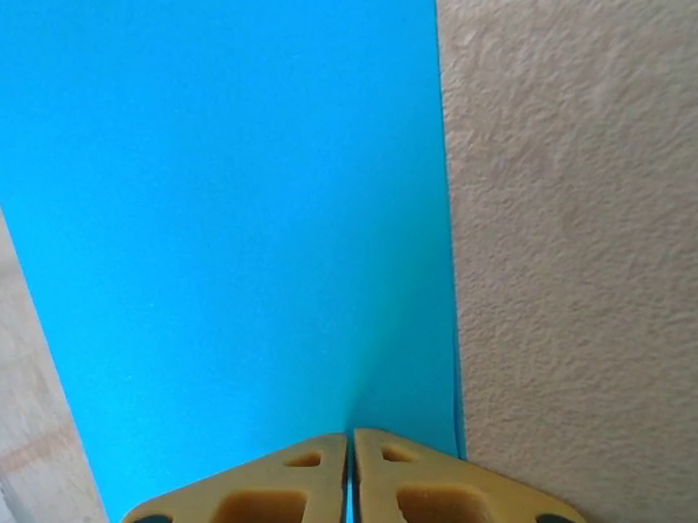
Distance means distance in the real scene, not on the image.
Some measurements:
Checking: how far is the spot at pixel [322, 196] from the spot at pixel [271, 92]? around 1.6 centimetres
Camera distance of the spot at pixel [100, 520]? around 27.3 centimetres
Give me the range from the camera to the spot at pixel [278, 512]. around 7.3 centimetres
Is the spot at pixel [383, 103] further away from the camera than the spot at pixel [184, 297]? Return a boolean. false
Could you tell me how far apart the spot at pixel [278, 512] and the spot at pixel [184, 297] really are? around 4.8 centimetres
